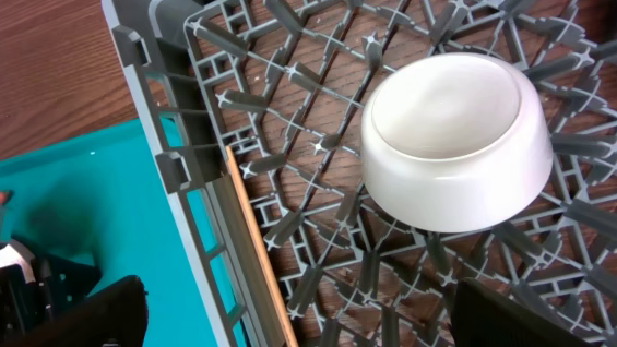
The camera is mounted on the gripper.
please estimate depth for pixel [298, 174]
32.1 cm.

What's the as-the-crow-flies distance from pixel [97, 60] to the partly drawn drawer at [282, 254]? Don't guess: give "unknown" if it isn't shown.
unknown

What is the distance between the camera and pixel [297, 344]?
32.5 cm.

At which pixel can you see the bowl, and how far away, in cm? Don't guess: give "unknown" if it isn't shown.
[457, 174], 18.6 cm

